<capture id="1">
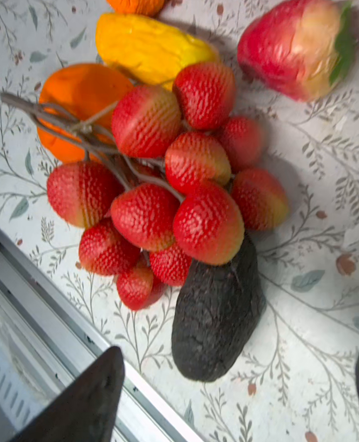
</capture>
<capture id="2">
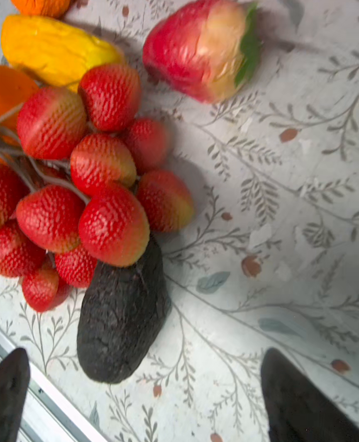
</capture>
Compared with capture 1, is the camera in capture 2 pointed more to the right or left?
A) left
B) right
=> B) right
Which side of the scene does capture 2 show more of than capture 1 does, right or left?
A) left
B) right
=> B) right
